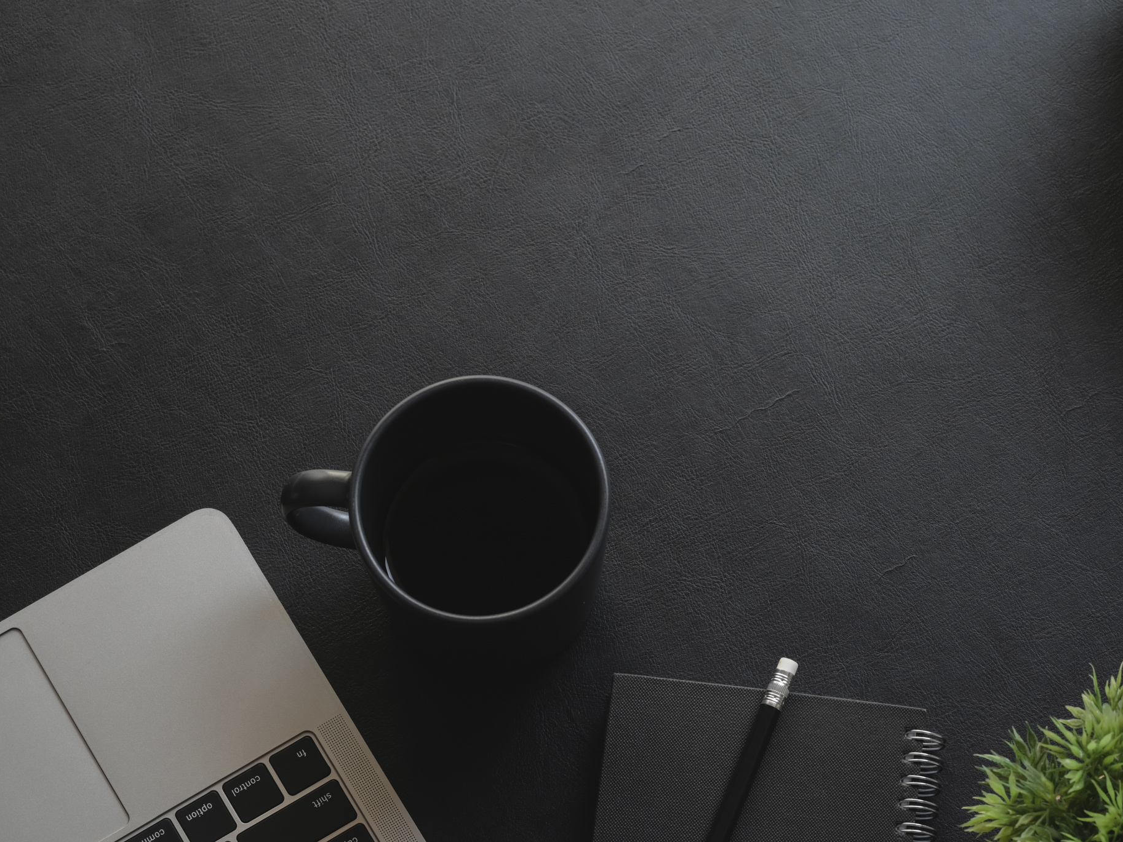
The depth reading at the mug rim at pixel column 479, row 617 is 44 centimetres.
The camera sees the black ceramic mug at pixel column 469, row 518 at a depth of 49 centimetres.
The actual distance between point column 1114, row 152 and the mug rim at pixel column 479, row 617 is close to 35 centimetres.
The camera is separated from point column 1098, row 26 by 62 centimetres.
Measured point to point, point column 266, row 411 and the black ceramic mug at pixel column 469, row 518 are 13 centimetres apart.
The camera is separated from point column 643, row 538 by 56 centimetres.
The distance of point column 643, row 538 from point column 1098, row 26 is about 31 centimetres.
